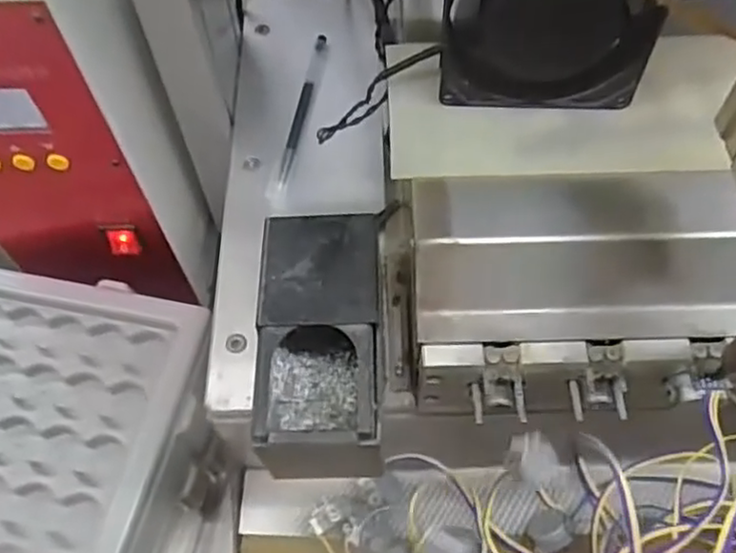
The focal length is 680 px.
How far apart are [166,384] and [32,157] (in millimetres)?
153

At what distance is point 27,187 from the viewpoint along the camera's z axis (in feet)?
1.343

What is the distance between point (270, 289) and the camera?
1.017 ft

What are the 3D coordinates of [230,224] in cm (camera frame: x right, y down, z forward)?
(-8.3, -3.1, 41.3)

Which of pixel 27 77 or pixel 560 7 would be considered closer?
pixel 560 7

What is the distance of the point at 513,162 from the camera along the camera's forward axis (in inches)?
12.64

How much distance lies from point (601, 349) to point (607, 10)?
146 mm

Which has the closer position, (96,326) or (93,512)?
(93,512)

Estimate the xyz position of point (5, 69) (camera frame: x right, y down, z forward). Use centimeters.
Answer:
(-17.9, -10.2, 33.7)

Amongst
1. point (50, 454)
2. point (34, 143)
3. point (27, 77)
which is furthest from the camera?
point (50, 454)

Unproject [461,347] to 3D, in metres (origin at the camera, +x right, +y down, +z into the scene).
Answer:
(0.041, 0.031, 0.297)

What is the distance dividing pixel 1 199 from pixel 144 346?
0.126 metres

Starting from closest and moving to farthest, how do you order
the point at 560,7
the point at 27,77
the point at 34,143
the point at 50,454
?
the point at 560,7, the point at 27,77, the point at 34,143, the point at 50,454

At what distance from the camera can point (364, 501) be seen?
41.4 centimetres

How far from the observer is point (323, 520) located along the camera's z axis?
1.337 ft

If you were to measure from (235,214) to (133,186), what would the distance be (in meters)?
0.065

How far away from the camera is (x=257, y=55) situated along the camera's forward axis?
488mm

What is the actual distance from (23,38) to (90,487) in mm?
251

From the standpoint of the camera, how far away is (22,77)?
34.1cm

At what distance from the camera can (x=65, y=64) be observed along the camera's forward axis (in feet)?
1.080

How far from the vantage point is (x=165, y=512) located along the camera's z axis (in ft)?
1.371

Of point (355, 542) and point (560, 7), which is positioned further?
point (355, 542)

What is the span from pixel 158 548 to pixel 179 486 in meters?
0.038
